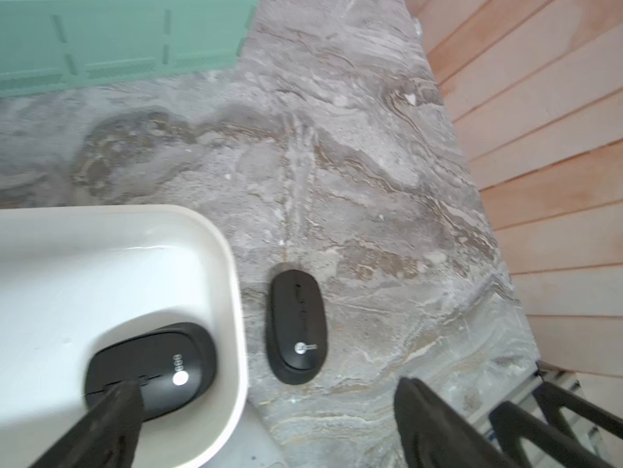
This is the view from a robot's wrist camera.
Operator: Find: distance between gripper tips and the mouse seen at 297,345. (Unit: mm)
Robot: 189
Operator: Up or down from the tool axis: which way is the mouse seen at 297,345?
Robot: down
